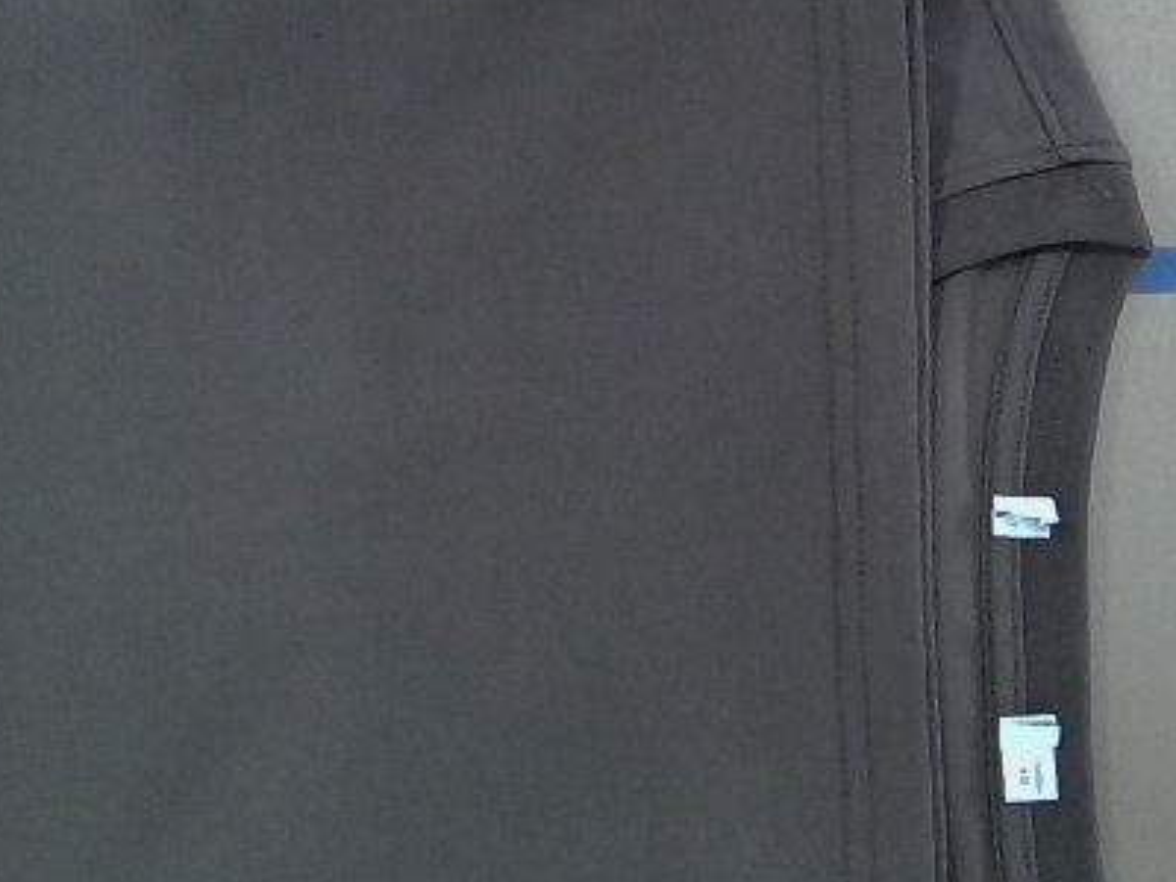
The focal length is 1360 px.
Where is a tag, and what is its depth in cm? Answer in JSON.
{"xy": [1024, 736], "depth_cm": 30.2}
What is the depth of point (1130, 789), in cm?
30.3
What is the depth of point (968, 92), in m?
0.30
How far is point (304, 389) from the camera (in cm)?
32.5
